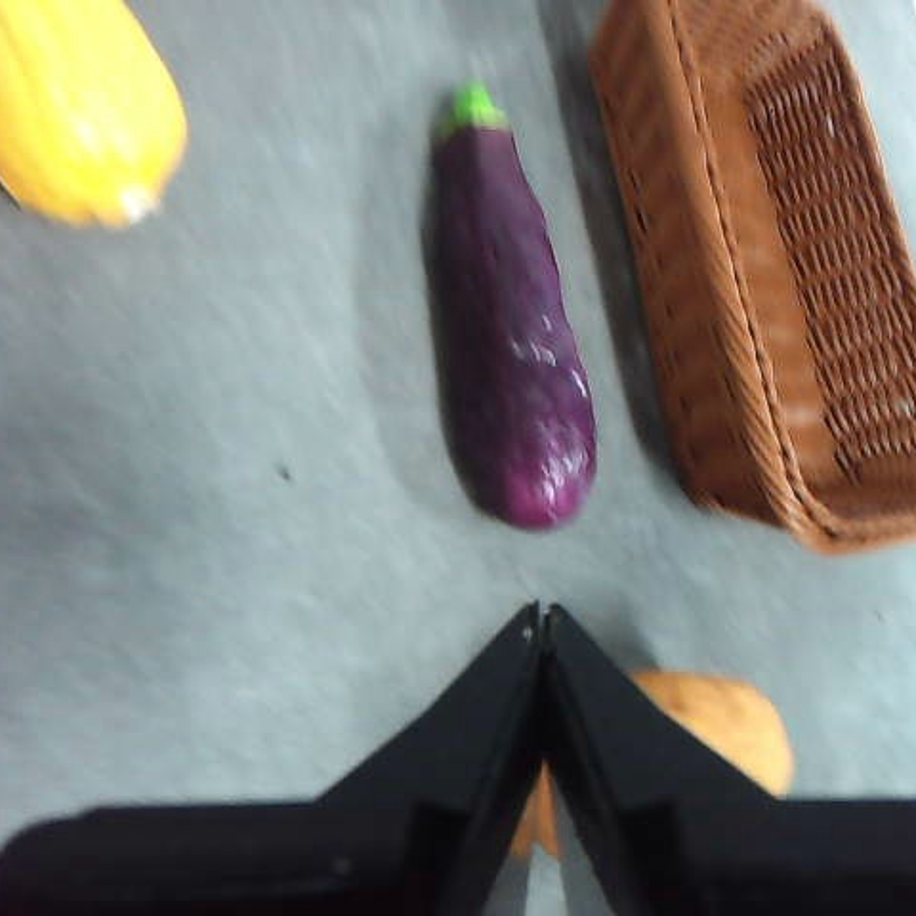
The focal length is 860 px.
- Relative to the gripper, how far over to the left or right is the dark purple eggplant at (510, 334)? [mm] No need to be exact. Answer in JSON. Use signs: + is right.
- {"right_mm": -10}
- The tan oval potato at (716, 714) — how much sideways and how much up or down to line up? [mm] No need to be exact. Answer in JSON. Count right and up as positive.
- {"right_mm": 51, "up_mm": -88}
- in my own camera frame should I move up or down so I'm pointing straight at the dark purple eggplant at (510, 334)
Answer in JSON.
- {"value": "up"}
